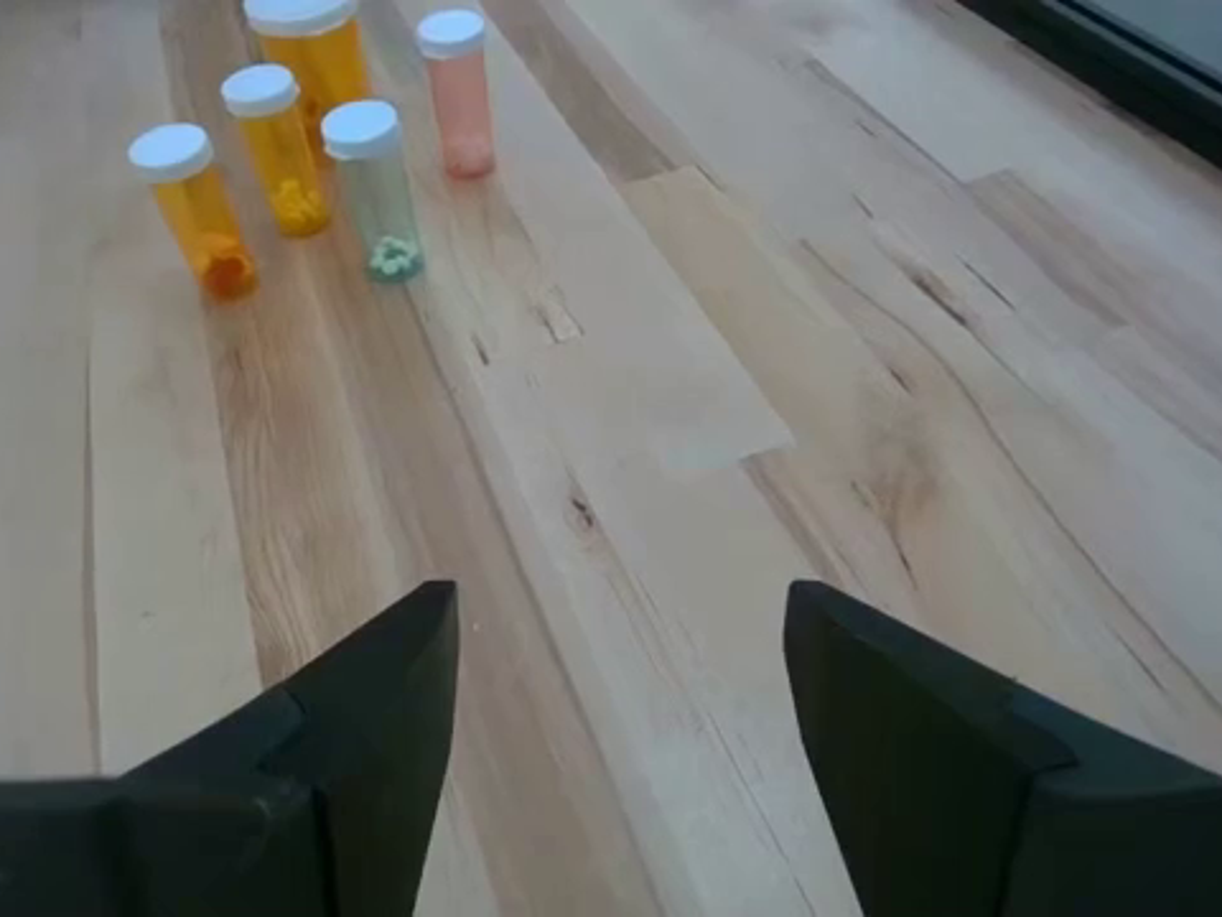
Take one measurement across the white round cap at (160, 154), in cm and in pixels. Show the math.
True size ≈ 2.7 cm
Edge pixels: (131, 159), (209, 146)
Size in the image = √((209 − 131)² + (159 − 146)²) = 79 px
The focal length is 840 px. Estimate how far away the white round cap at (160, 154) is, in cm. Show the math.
Distance = focal length × true size / size in the image = 840 × 2.7 / 79 = 28.7 cm
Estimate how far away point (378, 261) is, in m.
0.326
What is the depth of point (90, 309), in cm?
32.8
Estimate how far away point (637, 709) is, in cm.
21.7
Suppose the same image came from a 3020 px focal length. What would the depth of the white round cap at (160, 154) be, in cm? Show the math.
Distance = focal length × true size / size in the image = 3020 × 2.7 / 79 = 103.2 cm
